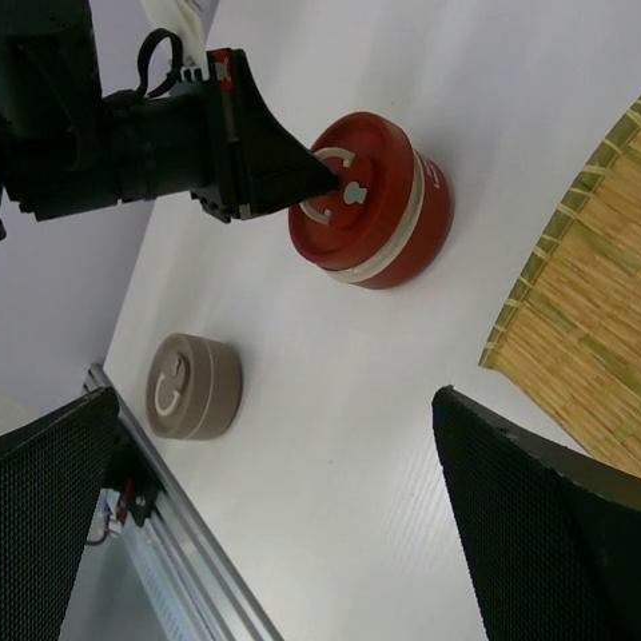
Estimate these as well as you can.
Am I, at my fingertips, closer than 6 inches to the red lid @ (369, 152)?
No.

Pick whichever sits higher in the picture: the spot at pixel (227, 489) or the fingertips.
The fingertips.

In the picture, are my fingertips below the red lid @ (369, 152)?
Yes.

